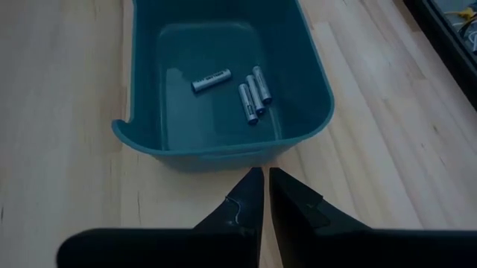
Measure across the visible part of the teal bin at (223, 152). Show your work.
Real size ≈ 14.5 cm
Edge pixels: (131, 84), (329, 84)
Size in pixels = 329 − 131 = 198 px
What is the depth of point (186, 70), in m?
0.256
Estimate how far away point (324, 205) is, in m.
0.070
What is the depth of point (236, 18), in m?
0.283
